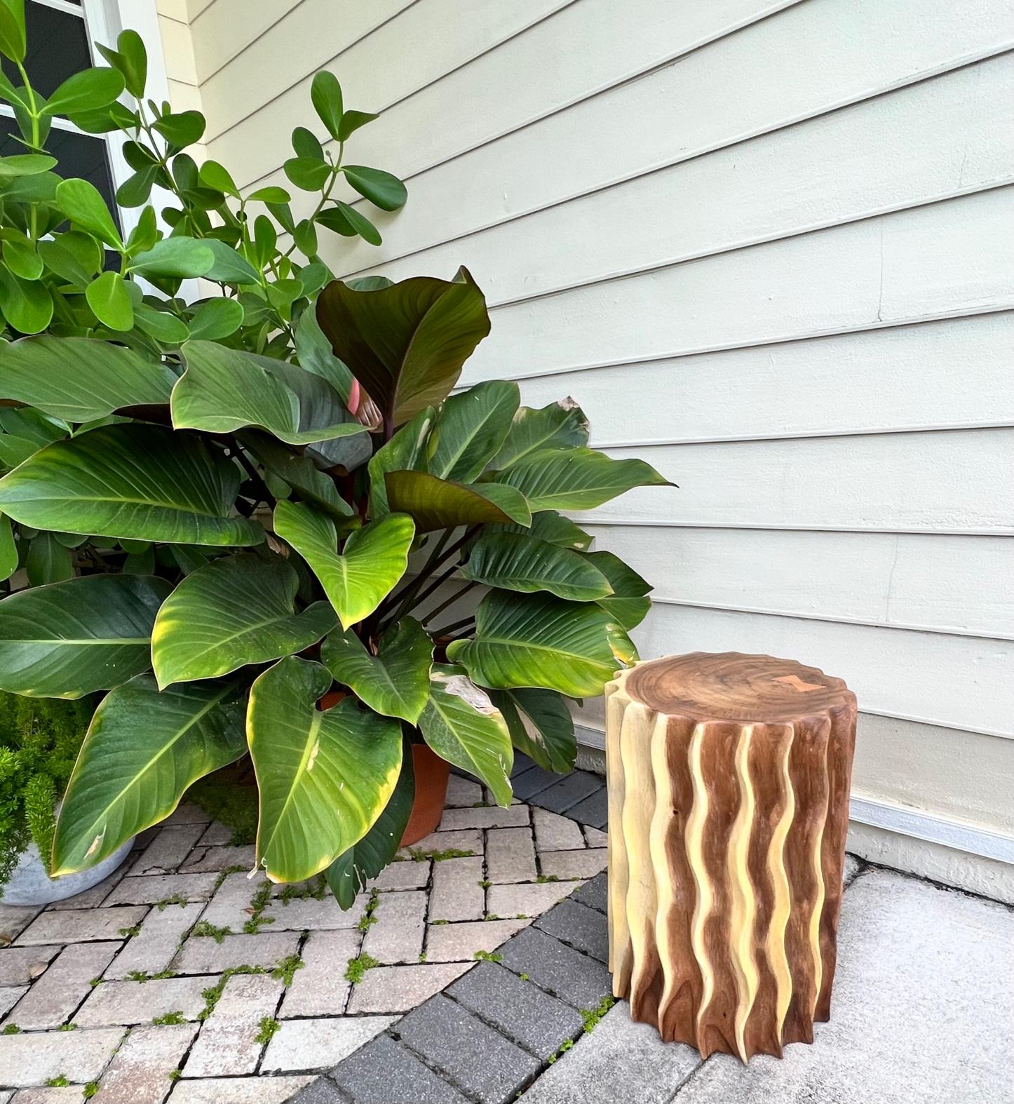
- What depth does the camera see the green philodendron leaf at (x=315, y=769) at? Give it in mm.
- 1179 millimeters
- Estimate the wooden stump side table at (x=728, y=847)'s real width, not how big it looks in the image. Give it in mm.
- 288 millimeters
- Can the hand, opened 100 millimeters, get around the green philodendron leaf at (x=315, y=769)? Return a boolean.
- false
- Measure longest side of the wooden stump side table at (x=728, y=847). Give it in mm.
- 484 millimeters
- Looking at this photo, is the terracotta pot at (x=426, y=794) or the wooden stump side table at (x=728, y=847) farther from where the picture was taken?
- the terracotta pot
